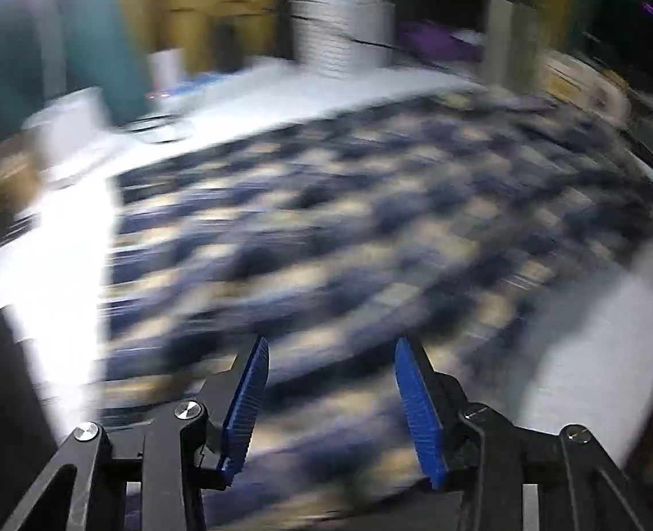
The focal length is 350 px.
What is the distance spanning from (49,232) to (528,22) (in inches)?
24.43

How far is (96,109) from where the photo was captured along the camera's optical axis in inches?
13.17

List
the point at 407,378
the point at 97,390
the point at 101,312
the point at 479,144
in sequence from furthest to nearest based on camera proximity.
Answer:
1. the point at 479,144
2. the point at 101,312
3. the point at 97,390
4. the point at 407,378

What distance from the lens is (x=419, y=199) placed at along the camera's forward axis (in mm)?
236

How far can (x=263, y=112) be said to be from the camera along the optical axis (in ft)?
1.219

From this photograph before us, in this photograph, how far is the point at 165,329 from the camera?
0.584ft

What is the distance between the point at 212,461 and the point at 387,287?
0.144m

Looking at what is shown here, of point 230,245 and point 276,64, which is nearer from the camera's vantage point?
point 230,245

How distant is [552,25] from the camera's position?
543 millimetres

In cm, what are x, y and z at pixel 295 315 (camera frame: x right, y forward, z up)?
(-1.6, 18.3, -2.6)

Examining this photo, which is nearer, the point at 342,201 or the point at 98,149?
the point at 342,201

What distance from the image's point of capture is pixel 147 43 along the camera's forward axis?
34.8cm

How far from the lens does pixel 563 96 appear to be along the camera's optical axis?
14.94 inches

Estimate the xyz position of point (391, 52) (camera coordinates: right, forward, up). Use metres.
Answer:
(0.100, 0.471, 0.331)

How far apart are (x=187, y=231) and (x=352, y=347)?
0.136 meters

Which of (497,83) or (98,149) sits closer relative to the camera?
(98,149)

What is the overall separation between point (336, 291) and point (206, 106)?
0.335m

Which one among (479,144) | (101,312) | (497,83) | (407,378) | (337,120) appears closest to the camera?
(407,378)

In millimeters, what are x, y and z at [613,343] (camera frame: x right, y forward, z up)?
(195, 177, -55)

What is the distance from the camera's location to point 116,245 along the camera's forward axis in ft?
0.730

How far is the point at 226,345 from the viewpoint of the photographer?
0.566ft

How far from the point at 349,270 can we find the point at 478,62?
450 millimetres

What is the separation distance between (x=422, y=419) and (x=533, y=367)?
5.32 inches
